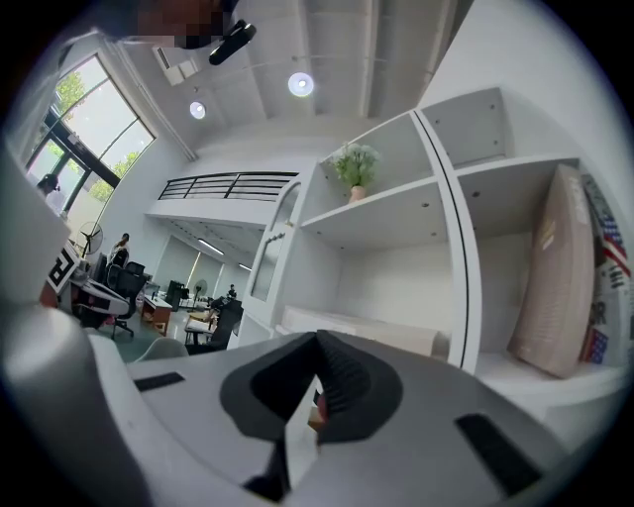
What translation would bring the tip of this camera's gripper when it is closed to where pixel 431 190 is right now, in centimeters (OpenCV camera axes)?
(22.2, -17.5, 12.5)

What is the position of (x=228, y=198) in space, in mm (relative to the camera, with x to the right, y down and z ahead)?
(-1788, -1124, 2627)

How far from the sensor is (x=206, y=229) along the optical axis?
3.42 metres

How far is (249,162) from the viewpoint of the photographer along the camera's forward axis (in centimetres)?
310.8

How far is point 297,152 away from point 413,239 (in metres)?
3.75

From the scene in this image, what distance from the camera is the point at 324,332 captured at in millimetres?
101

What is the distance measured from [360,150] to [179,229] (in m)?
5.56

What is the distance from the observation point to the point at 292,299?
0.43 meters

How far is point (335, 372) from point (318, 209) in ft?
1.71

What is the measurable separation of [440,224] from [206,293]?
6.82 meters

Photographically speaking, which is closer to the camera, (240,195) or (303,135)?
(240,195)

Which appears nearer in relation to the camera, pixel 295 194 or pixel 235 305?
pixel 295 194

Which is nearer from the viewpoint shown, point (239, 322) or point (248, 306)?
point (248, 306)

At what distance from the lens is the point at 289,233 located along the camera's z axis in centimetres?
48.2

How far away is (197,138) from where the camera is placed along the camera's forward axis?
142.20 inches

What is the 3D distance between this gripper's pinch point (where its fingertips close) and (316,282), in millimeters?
393

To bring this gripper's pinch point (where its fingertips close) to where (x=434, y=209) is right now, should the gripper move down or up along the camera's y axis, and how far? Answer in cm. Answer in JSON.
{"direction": "up", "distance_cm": 15.1}

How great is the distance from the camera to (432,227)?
32.0 cm

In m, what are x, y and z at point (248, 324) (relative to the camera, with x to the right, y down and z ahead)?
(-0.295, 0.294, 0.566)

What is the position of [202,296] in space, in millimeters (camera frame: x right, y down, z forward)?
(-4428, 1609, 4810)

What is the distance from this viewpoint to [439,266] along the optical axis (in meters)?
0.34

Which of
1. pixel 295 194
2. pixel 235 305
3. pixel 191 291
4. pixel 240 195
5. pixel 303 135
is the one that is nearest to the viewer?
pixel 295 194

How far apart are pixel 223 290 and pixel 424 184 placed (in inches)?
269.73

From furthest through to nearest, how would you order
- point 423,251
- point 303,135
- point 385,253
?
point 303,135 > point 385,253 > point 423,251

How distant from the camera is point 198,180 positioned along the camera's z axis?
303.6 centimetres

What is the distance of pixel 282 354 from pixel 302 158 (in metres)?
3.82

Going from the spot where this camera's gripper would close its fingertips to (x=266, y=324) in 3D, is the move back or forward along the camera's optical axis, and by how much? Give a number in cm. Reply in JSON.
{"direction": "forward", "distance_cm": 27.8}
